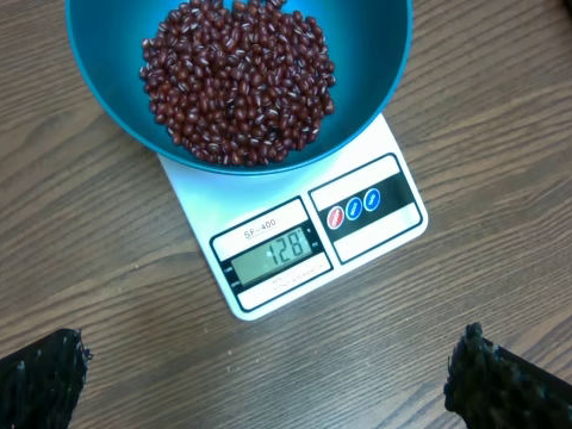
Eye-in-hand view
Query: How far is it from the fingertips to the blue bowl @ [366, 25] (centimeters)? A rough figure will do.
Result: 20 cm
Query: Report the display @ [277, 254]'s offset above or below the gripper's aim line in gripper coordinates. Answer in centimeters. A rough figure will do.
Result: down by 6 cm
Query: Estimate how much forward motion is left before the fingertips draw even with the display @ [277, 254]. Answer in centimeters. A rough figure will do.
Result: 15 cm
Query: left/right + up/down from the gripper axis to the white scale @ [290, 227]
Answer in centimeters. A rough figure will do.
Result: right by 1 cm, down by 5 cm
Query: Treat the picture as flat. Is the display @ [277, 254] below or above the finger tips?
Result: above
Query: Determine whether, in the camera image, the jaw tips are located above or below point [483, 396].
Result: above
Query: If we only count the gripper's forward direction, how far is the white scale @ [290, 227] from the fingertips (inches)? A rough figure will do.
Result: 6 in
